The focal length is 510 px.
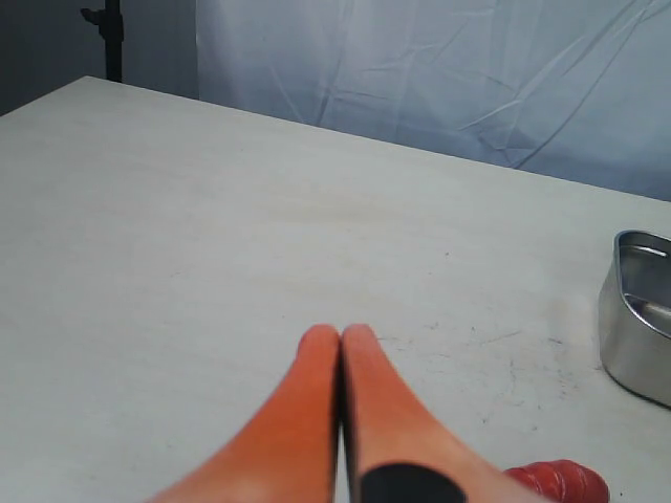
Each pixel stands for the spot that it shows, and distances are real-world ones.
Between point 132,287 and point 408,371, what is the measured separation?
207 mm

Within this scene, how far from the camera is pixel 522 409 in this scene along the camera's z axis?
342 mm

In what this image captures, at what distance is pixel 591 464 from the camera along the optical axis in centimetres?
31.5

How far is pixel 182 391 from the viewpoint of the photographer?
0.313m

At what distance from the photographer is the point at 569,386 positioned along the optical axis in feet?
1.199

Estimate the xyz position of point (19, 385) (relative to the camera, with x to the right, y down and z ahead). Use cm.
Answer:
(-18.1, 9.0, 29.9)

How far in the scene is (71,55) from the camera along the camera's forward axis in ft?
2.645

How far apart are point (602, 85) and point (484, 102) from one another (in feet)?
0.479

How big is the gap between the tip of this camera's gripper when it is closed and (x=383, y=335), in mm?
264

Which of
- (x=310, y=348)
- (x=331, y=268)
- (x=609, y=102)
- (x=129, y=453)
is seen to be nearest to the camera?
(x=310, y=348)

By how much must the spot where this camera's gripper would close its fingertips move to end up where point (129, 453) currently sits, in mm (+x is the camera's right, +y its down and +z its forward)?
(-110, 87, 157)

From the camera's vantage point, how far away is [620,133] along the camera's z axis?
2.315ft

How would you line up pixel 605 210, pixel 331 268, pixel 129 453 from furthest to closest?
1. pixel 605 210
2. pixel 331 268
3. pixel 129 453

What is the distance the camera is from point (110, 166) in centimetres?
52.3

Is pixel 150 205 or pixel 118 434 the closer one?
pixel 118 434

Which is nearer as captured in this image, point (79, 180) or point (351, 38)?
point (79, 180)

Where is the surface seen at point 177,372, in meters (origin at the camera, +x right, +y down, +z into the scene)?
(-0.098, 0.090, 0.324)

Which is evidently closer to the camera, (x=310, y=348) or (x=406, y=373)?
(x=310, y=348)

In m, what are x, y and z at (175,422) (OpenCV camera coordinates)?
(-0.090, 0.110, 0.295)

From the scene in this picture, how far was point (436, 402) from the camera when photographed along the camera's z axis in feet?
1.097

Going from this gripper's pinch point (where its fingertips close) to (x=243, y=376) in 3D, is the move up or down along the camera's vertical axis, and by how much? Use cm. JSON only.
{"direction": "down", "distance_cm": 6.2}

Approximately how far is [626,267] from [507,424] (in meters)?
0.211

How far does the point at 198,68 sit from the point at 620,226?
593 mm

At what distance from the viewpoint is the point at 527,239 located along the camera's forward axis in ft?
1.731

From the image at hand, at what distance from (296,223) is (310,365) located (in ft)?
1.294

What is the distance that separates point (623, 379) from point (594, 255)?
183 mm

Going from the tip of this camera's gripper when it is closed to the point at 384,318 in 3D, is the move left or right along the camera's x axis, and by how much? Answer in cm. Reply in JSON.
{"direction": "right", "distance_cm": 3.7}
